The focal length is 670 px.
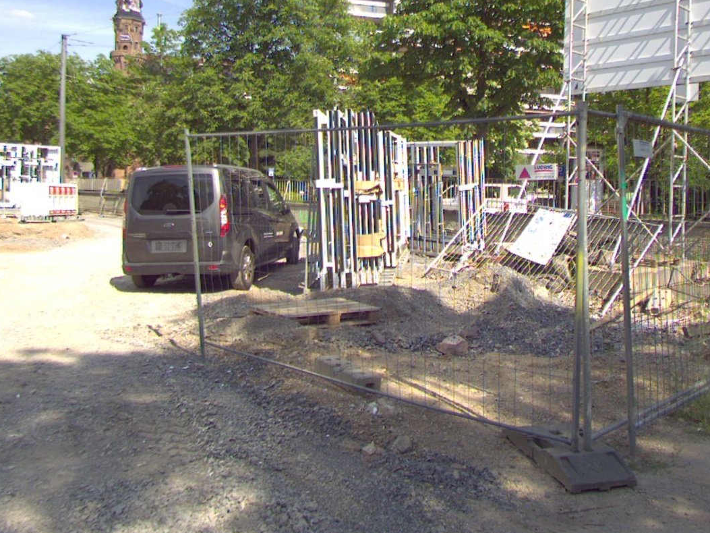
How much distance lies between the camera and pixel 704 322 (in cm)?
712

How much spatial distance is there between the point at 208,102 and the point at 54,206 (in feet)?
26.8

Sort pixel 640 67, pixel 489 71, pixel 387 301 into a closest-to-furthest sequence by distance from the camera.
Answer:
pixel 387 301
pixel 640 67
pixel 489 71

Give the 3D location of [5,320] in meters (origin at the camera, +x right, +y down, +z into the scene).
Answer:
(-3.97, 0.57, 7.65)

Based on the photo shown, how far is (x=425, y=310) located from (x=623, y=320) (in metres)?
2.72

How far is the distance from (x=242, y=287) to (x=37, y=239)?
9429 millimetres

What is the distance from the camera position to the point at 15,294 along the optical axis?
927 cm

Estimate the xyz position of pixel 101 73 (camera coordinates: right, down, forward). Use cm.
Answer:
(-1737, -1271, 4493)

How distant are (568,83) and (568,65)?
373mm

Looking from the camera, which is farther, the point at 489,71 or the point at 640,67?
the point at 489,71

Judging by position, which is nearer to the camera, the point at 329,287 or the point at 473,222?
the point at 329,287

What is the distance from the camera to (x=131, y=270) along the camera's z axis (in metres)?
9.54

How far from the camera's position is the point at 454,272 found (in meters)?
11.4

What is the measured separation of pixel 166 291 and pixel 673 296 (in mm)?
7070

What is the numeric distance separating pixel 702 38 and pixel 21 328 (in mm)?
11424

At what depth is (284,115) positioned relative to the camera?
2623 cm

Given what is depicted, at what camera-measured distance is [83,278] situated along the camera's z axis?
11142 millimetres

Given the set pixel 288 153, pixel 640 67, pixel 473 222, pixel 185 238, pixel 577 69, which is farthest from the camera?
pixel 473 222

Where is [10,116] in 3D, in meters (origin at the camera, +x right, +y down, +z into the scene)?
(-26.56, -11.14, 50.66)

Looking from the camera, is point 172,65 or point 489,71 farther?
point 172,65

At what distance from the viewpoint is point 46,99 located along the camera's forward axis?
4987 cm

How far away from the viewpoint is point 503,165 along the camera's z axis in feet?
184

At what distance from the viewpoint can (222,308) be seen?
7.74 metres
